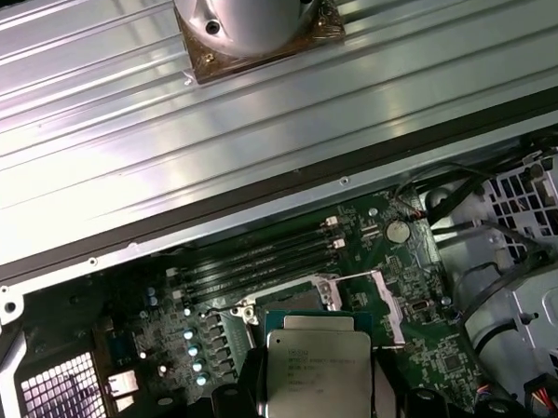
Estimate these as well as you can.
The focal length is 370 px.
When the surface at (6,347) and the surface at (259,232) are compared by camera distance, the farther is the surface at (259,232).
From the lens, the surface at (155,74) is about 38.6cm away.
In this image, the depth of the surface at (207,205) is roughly 19.2cm.
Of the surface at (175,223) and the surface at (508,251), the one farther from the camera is the surface at (508,251).
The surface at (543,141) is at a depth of 26.8cm.
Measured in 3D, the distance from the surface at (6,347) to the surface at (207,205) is 13.9cm.
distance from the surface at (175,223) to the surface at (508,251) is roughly 29.7cm
